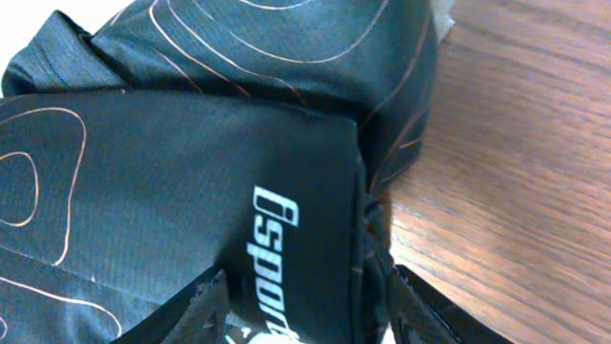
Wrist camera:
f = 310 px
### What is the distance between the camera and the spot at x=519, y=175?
About 6.9 in.

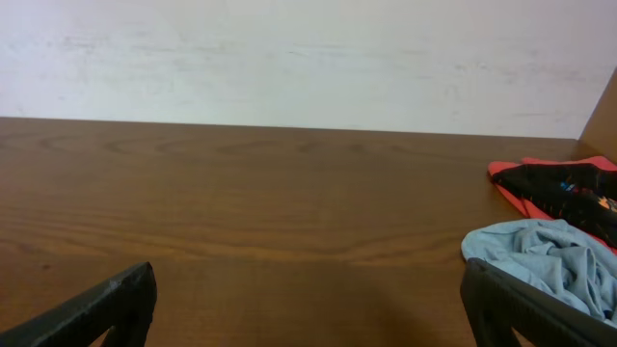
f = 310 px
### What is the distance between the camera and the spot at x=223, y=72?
About 22.2 in.

